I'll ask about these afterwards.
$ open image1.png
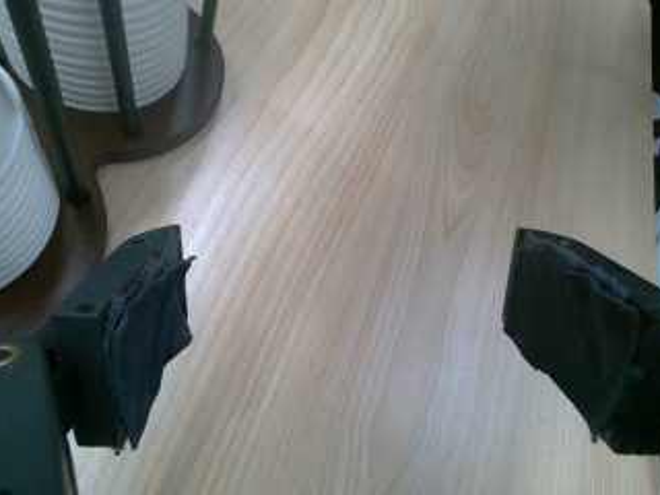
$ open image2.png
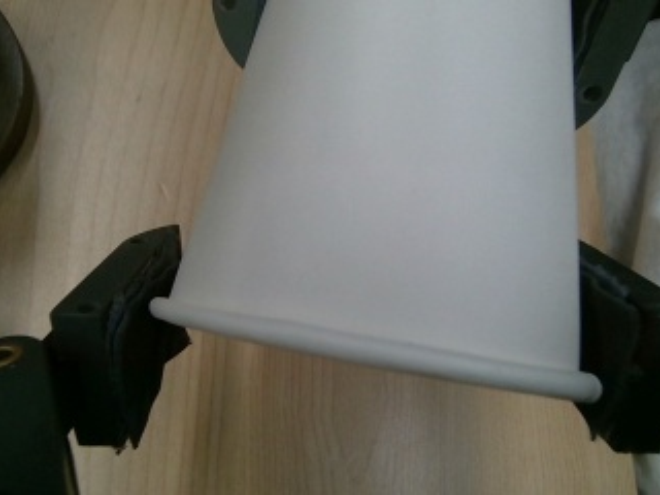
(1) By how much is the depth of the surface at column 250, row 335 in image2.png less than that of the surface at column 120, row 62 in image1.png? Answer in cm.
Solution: 8.8cm
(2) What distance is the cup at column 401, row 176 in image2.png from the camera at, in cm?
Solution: about 6.6cm
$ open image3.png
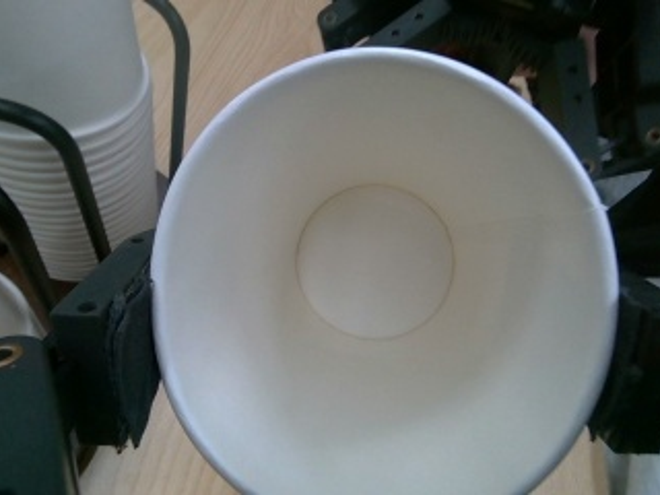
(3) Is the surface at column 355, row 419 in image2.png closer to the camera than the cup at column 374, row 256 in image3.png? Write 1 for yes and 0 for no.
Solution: 0
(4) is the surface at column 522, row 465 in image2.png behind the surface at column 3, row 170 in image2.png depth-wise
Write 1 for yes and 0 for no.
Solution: 1
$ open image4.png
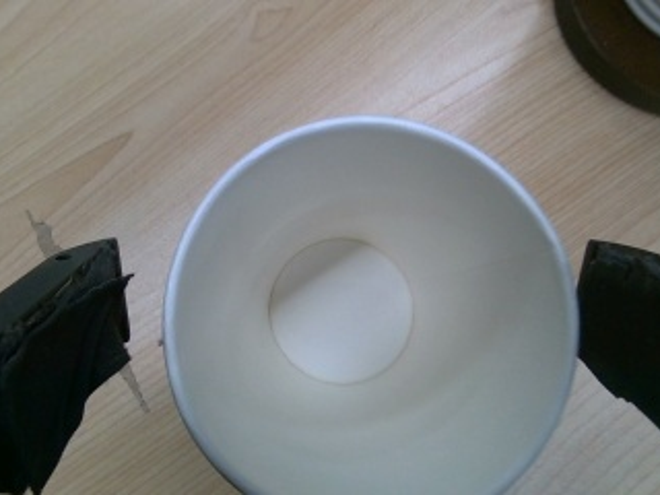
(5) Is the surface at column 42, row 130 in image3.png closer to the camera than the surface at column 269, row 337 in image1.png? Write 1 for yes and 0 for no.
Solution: 1
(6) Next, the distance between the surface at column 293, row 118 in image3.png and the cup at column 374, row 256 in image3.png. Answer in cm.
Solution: about 5.5cm
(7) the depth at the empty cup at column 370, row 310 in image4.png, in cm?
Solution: about 16.9cm
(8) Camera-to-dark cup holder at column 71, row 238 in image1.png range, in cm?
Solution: about 16.0cm
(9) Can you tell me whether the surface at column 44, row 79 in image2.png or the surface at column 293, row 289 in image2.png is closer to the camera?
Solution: the surface at column 293, row 289 in image2.png
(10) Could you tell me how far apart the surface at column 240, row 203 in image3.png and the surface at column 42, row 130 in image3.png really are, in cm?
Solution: about 8.2cm
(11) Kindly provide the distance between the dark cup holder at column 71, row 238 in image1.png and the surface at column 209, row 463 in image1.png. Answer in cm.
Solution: about 9.6cm
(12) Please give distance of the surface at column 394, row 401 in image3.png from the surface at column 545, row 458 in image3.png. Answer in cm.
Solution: about 3.1cm
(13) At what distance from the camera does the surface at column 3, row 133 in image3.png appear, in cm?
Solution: about 14.0cm
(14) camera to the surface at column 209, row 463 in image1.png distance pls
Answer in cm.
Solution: about 15.4cm
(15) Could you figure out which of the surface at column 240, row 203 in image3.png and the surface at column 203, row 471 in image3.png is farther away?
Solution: the surface at column 203, row 471 in image3.png
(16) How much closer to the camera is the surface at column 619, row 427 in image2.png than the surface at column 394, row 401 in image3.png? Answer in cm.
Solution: 2.3cm
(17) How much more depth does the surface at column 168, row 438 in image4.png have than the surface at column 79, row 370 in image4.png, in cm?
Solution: about 9.2cm
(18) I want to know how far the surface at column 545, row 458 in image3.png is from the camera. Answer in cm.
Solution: about 7.2cm
